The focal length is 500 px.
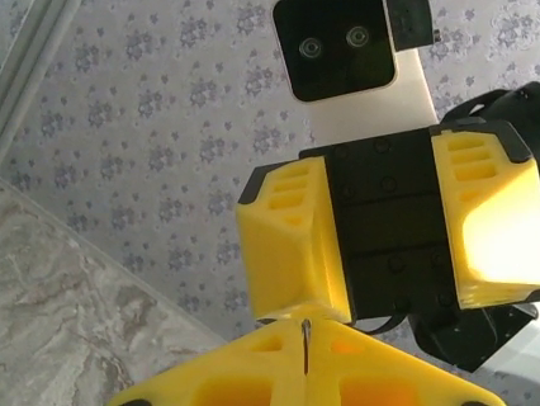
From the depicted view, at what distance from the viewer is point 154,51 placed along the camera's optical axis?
2.364 ft

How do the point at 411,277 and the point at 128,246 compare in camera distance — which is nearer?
the point at 411,277

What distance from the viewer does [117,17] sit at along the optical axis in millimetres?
712

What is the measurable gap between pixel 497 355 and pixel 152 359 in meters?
0.511

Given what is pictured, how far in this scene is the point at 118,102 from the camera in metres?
0.763

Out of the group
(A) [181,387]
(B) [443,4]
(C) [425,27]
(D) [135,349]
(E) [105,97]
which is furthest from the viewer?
(E) [105,97]

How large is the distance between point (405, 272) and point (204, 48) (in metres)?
0.591

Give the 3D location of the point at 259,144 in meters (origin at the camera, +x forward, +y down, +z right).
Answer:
(0.741, -0.089, -0.016)

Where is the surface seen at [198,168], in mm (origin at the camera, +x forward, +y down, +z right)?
(778, -55, -110)

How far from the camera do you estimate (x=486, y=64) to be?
2.058 ft

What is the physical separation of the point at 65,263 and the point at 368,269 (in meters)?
0.646

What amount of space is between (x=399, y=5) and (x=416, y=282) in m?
0.104

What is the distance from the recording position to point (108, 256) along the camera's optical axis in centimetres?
85.5

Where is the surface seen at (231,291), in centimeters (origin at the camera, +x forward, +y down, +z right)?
(84.9, 14.5, -6.4)

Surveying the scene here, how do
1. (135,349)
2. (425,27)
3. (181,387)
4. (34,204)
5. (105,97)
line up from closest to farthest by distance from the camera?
(181,387) < (425,27) < (135,349) < (105,97) < (34,204)

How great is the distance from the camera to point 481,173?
0.439ft

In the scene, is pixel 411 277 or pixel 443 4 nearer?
pixel 411 277

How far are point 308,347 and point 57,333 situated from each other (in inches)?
25.46

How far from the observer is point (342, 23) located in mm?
177

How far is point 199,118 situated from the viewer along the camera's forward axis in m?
0.746

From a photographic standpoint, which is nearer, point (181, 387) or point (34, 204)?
point (181, 387)

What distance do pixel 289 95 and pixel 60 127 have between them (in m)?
0.376

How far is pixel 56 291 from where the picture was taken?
0.696 m
